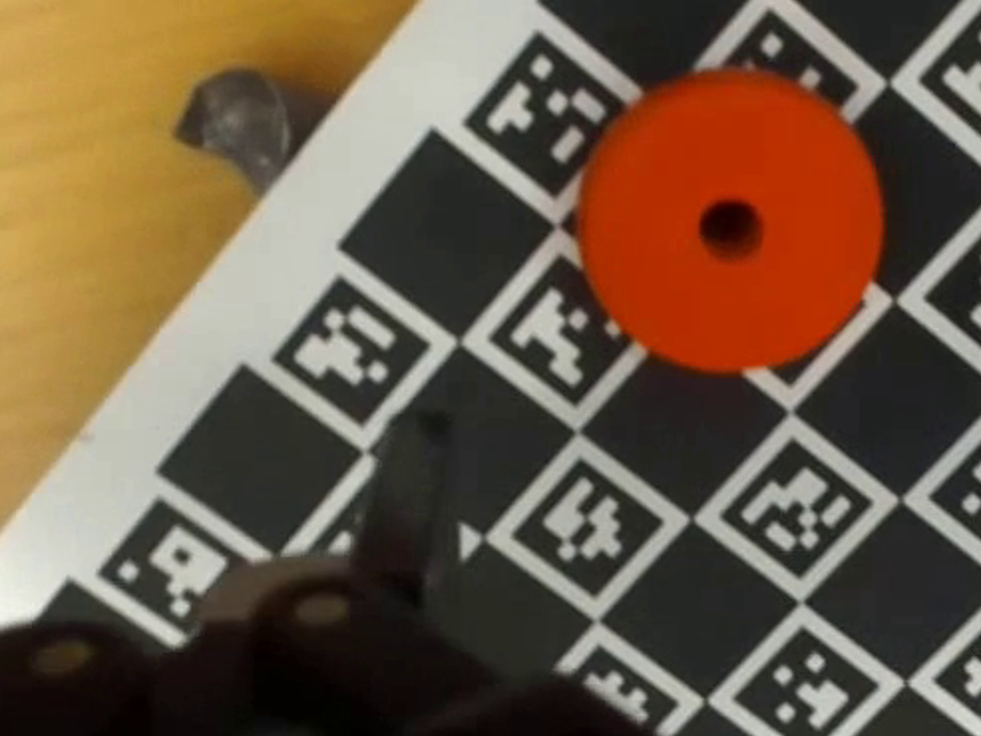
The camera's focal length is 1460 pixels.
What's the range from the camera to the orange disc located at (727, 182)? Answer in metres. 0.172 m, roughly.
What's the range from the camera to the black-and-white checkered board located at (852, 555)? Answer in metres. 0.199 m, roughly.
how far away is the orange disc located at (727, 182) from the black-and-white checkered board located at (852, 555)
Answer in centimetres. Around 6.0 cm.
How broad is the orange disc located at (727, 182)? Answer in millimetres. Somewhere near 36 mm.
